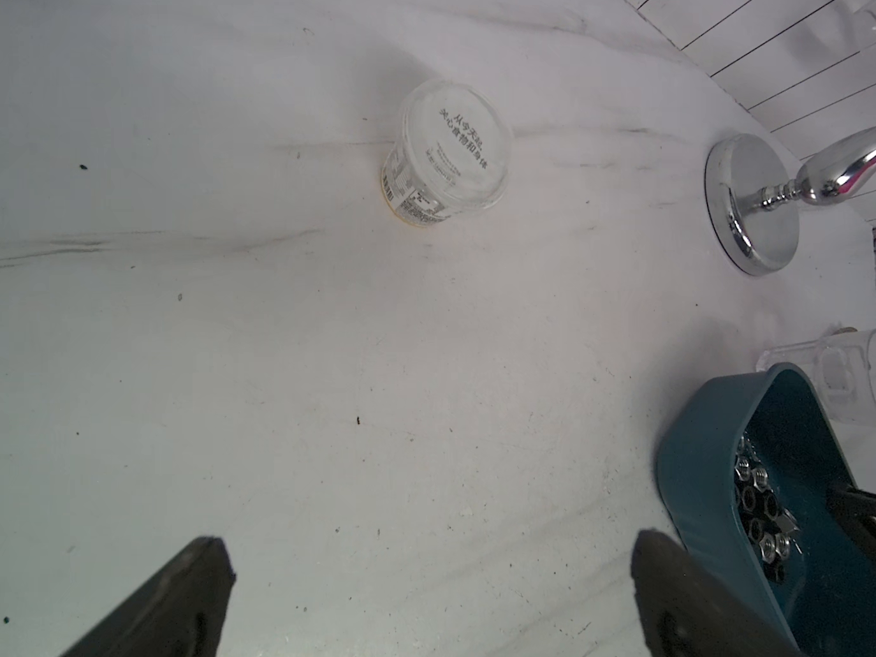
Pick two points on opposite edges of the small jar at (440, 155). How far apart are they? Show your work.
Physical span ≈ 6.6 cm
Opposite edges: (397, 142), (507, 176)
Span in the image = √((507 - 397)² + (176 - 142)²) = 115 px
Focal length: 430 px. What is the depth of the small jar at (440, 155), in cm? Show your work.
Distance = focal length · physical span / span in the image = 430 · 6.6 / 115 = 24.7 cm
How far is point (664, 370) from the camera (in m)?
0.38
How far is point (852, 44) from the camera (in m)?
0.44
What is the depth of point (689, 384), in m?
0.39
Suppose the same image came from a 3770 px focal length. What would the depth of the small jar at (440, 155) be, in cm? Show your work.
Distance = focal length · physical span / span in the image = 3770 · 6.6 / 115 = 216.4 cm
